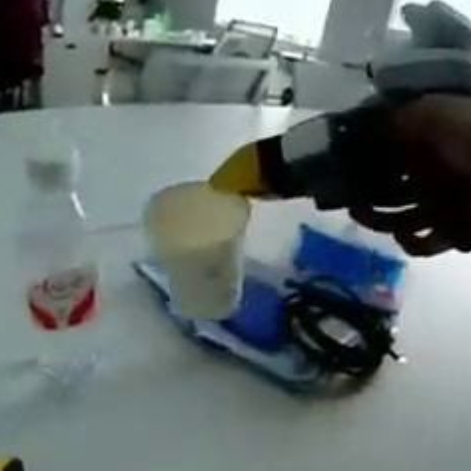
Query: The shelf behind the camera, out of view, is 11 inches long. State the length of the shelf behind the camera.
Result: The shelf is 11 inches long.
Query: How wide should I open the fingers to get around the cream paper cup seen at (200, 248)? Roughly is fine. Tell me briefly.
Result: The physical width of the cream paper cup seen at (200, 248) comes out to 0.06 meters.
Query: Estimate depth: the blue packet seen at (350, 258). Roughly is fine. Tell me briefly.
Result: In this image, the depth of the blue packet seen at (350, 258) is roughly 0.48 meters.
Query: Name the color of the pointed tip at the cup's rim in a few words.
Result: It is yellow.
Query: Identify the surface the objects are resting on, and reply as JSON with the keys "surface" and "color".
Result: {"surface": "table", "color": "white"}
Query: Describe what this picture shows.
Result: A dark gripper-like device with a yellow tip reaches the rim of a pale cup on a white table, near a clear bottle with a red and white label, some blue packaging and a coiled black cable.
